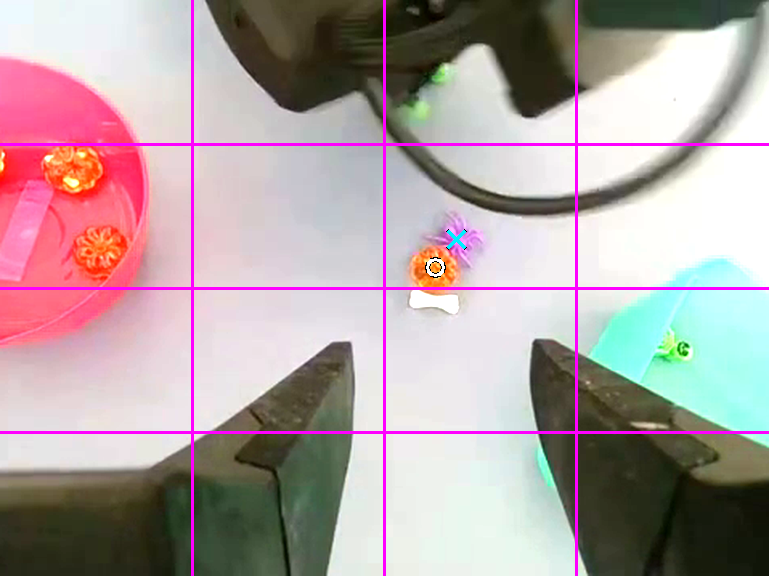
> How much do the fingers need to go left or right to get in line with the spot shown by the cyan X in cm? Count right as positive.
+2.4
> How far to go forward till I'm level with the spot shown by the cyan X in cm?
17.7
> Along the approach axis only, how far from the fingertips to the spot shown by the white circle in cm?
15.9
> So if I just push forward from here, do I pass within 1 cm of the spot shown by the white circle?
nope
